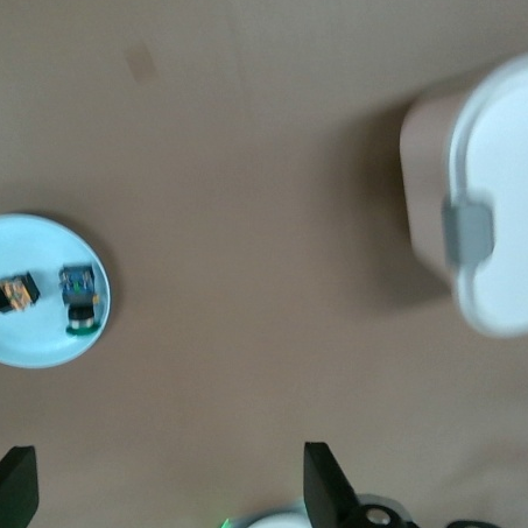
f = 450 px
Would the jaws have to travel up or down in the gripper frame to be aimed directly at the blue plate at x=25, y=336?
Down.

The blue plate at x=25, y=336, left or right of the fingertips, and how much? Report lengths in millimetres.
203 mm to the left.

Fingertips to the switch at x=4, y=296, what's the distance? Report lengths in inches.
15.5 in.

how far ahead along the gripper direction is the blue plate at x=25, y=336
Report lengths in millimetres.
376 mm.

